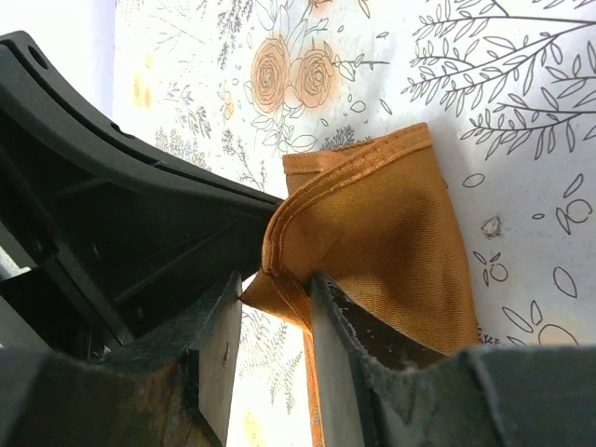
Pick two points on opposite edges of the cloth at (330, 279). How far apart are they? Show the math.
Physical span: about 7.3 cm
Edges: (249, 304), (461, 239)
Span in pixels = sqrt((461 - 249)^2 + (304 - 239)^2) = 222 px
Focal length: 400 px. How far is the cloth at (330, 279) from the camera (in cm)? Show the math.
Distance = focal length * physical span / span in pixels = 400 * 7.3 / 222 = 13.2 cm
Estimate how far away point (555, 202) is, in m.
0.11
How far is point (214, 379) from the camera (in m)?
0.08
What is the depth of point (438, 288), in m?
0.13
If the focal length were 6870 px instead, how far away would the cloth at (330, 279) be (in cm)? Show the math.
Distance = focal length * physical span / span in pixels = 6870 * 7.3 / 222 = 225.9 cm
